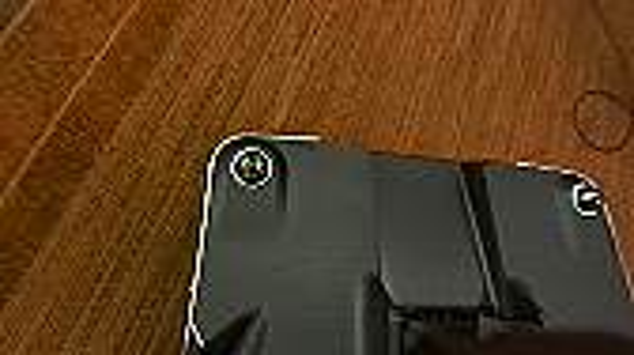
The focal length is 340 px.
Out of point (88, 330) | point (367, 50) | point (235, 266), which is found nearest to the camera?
point (235, 266)

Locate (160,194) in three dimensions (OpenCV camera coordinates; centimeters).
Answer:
(-31.2, 3.4, 68.3)

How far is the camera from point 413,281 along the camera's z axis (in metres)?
0.466

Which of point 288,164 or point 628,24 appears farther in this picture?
point 628,24

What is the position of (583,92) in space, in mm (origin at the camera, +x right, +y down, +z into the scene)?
(809, -258, 1038)

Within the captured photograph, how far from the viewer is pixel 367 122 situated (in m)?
0.837

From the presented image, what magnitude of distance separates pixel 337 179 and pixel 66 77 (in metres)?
0.626

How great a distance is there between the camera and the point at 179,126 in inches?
28.55

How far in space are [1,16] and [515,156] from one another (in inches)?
48.40

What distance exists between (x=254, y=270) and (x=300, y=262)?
0.181 feet

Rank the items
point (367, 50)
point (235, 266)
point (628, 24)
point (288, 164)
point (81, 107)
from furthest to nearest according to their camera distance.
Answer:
point (628, 24)
point (367, 50)
point (81, 107)
point (288, 164)
point (235, 266)

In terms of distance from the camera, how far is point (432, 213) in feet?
1.695

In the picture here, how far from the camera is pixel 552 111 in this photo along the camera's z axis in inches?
39.09

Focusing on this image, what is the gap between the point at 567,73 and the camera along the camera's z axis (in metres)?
1.044

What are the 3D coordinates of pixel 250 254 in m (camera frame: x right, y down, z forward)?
(-0.080, 0.094, 0.415)

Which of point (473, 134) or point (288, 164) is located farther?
point (473, 134)

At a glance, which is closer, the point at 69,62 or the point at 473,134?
the point at 69,62

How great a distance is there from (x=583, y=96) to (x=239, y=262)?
45.22 inches

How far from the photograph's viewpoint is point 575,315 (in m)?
0.485

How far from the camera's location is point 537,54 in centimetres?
103.5

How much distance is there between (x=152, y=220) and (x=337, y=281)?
0.427 m

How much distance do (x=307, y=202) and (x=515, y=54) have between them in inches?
35.99

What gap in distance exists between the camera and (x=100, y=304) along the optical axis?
61.7 cm
